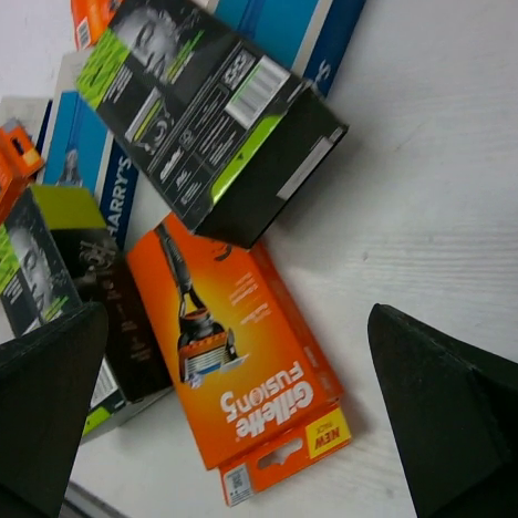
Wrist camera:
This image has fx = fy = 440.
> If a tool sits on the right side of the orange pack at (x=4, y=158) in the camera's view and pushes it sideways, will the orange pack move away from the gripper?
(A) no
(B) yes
(B) yes
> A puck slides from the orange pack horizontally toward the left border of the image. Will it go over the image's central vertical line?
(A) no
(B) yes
(A) no
